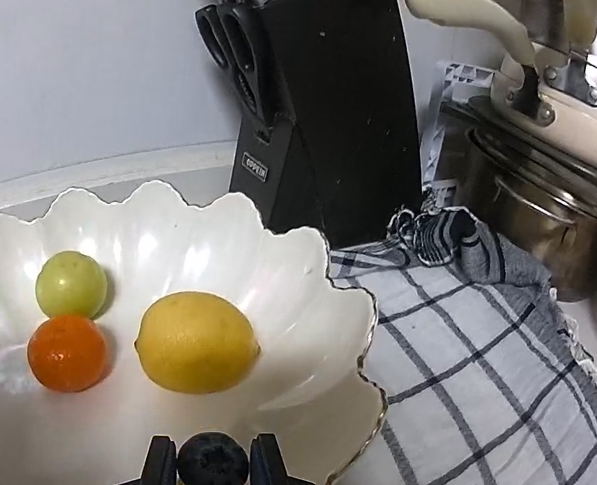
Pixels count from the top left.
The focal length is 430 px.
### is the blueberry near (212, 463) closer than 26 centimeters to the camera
Yes

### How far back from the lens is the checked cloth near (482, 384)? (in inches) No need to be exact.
10 inches

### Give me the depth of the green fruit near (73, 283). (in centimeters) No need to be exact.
23 centimeters

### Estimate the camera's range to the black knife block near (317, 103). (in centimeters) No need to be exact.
29 centimeters

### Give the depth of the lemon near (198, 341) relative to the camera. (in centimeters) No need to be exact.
19 centimeters

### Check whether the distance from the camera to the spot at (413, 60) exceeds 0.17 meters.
Yes

